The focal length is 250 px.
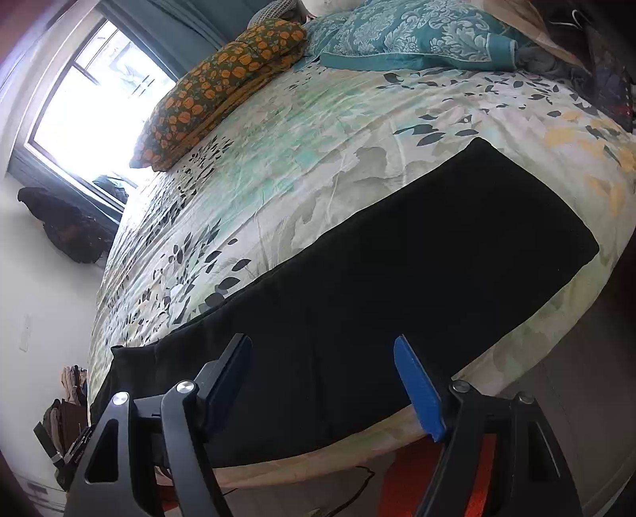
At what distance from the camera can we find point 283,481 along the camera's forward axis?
0.565 feet

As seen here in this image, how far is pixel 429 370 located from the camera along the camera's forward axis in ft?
0.272

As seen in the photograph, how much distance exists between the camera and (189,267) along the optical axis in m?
0.385

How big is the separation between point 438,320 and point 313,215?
0.168 metres

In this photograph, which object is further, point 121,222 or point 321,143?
point 121,222

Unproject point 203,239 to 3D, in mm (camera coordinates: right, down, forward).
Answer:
(-211, -62, 399)

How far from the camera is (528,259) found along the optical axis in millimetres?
121

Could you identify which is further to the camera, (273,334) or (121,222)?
(121,222)

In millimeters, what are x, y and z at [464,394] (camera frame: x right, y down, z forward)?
(49, 41, 66)

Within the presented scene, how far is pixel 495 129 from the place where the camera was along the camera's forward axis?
0.176 metres

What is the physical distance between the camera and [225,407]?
0.246 feet

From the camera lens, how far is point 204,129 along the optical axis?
86.3cm

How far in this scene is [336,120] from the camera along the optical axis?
343 mm

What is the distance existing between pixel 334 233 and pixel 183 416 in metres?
0.188

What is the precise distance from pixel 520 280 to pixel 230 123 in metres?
0.960

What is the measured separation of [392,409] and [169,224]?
0.665 meters
